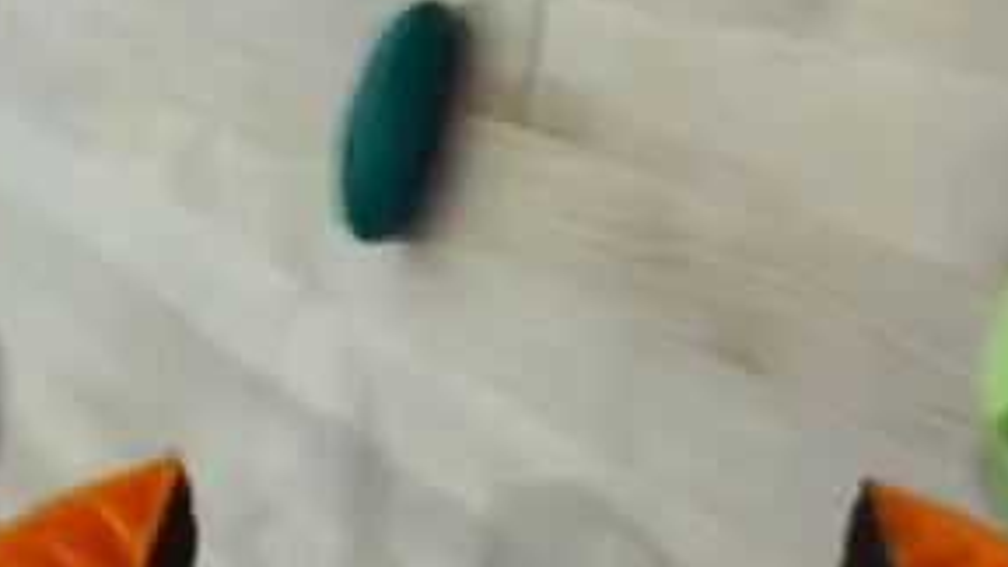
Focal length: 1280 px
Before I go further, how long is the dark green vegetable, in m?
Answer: 0.089 meters.
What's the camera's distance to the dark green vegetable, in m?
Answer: 0.458 meters.
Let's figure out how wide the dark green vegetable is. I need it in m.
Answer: 0.033 meters.
